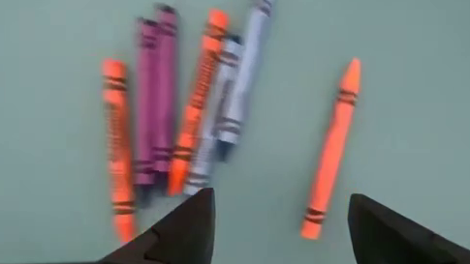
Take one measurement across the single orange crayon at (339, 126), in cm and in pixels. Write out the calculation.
Physical size ≈ 8.1 cm
Opposite edges: (308, 238), (358, 59)
Apparent size = sqrt((358 - 308)^2 + (238 - 59)^2) = 186 px
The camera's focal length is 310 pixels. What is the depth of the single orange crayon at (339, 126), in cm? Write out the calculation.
Depth = focal length * physical size / apparent size = 310 * 8.1 / 186 = 13.5 cm
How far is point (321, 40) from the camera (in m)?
0.141
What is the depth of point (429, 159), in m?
0.136
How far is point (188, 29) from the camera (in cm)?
14.5
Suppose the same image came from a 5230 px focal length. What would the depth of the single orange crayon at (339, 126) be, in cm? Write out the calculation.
Depth = focal length * physical size / apparent size = 5230 * 8.1 / 186 = 227.8 cm
